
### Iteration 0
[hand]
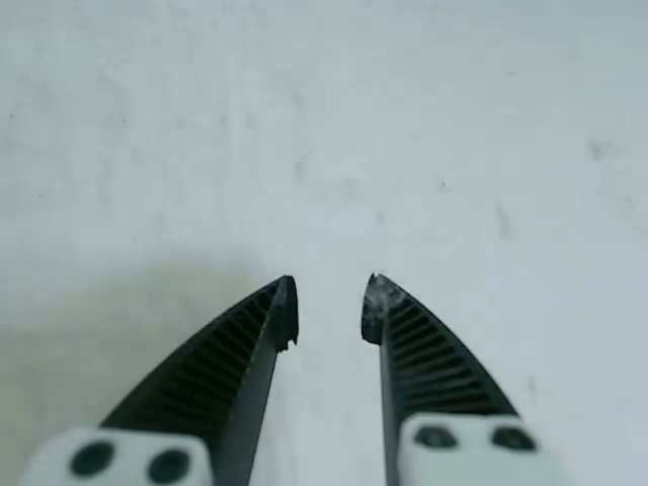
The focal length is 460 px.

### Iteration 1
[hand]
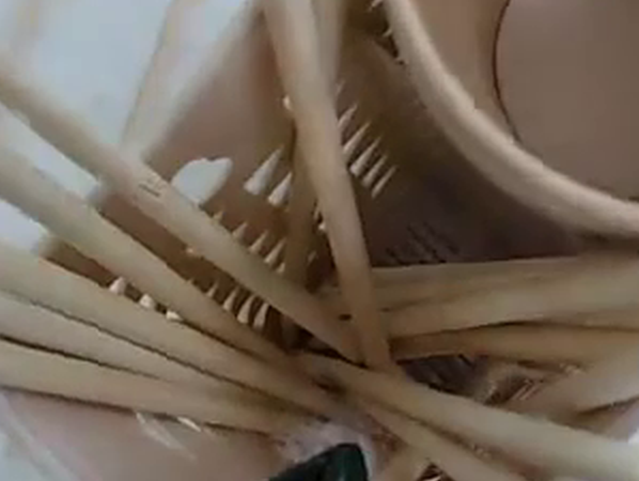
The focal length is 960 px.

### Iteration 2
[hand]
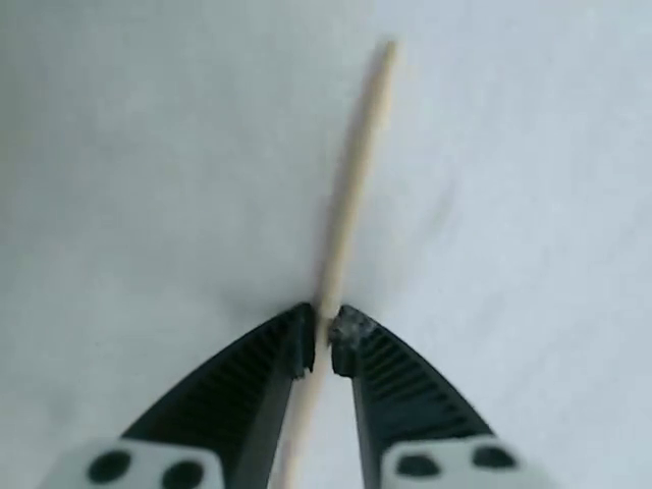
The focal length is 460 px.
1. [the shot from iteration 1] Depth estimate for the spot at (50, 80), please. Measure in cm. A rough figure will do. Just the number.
30
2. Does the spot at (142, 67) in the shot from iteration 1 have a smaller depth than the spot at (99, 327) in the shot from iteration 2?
No.
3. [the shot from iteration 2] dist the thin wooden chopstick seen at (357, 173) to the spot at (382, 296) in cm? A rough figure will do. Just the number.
4
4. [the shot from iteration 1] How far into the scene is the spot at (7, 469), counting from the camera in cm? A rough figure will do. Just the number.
30
